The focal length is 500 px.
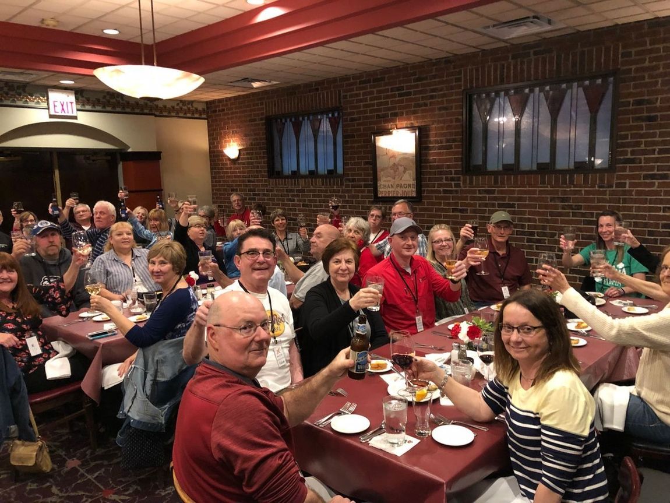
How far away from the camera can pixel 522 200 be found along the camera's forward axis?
5902 millimetres

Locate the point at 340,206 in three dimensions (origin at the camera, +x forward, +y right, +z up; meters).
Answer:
(7.77, 0.09, 0.71)

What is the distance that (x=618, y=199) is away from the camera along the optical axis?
17.2 feet

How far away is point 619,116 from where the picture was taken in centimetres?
511

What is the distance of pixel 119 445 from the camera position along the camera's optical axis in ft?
9.75

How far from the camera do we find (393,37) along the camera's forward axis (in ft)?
17.4

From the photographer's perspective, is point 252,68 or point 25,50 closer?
point 25,50

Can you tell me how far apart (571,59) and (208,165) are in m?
6.85

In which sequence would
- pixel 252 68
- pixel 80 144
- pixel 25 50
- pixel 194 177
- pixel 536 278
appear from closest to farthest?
1. pixel 536 278
2. pixel 25 50
3. pixel 252 68
4. pixel 80 144
5. pixel 194 177

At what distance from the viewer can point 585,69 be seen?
524cm

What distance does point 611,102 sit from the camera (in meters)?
5.19

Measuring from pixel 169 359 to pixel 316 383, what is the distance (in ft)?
4.17

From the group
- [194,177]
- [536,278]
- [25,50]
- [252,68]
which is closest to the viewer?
[536,278]

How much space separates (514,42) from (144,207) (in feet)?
21.6

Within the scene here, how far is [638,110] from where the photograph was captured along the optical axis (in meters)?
5.01

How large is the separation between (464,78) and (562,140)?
1430 mm

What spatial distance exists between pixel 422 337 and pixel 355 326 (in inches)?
18.0

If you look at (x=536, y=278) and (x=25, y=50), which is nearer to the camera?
(x=536, y=278)

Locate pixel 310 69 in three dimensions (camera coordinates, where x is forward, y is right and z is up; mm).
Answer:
(6801, -339, 2490)

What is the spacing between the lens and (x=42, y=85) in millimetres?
7461

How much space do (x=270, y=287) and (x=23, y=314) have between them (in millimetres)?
1734

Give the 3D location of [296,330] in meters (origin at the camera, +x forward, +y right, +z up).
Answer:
(3.14, -0.25, -0.50)

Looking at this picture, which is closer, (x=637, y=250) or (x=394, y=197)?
(x=637, y=250)
